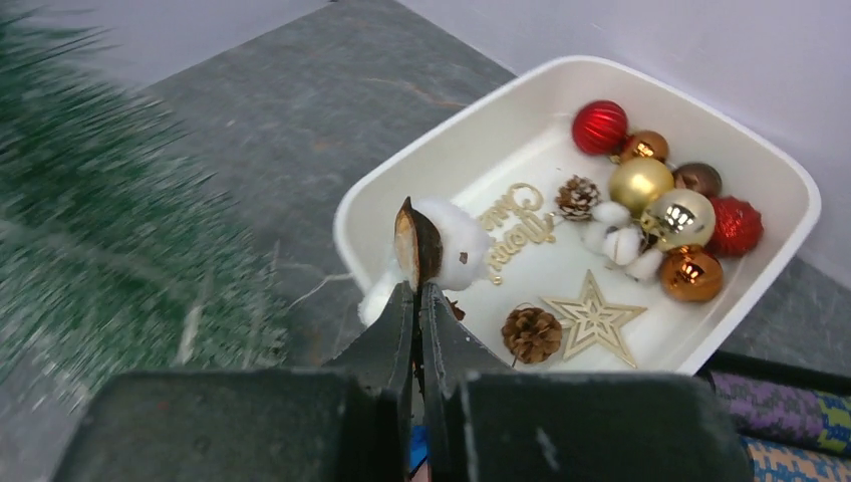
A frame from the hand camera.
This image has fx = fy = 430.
**Question:** Is it true or false that the cotton boll at (465, 238) lies on the side of the white cotton ornament at (621, 243) opposite the left?
**Answer:** false

**Question:** Which half of the photo could you skip when looking for the white cotton ornament at (621, 243), right or left?
**Answer:** left

**Question:** Were the white cotton-ball ornament at (642, 268) and the cotton boll at (465, 238) swapped, would the camera then see the cotton boll at (465, 238) to the left or right of the white cotton-ball ornament at (642, 268)?
**Answer:** right

